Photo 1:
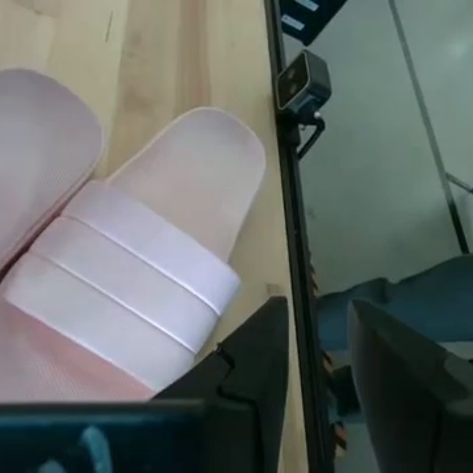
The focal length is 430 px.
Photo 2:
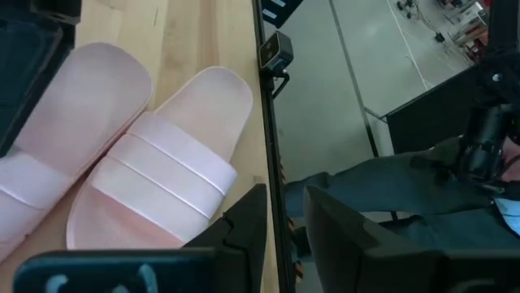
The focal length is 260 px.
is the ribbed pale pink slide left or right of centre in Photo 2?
left
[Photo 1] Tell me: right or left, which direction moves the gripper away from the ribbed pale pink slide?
right
